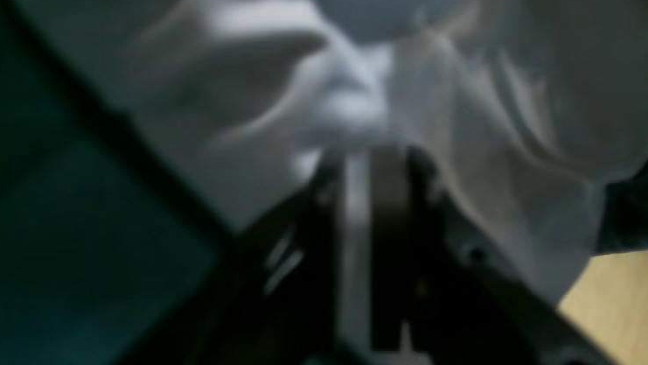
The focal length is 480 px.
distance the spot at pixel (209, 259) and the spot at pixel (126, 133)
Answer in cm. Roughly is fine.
4 centimeters

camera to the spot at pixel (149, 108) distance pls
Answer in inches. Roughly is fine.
6 inches

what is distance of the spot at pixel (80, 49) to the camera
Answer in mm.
146 millimeters

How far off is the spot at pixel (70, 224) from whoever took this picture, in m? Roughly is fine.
0.14 meters

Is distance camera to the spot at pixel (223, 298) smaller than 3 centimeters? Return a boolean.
False

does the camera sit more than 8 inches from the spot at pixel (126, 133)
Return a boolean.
False

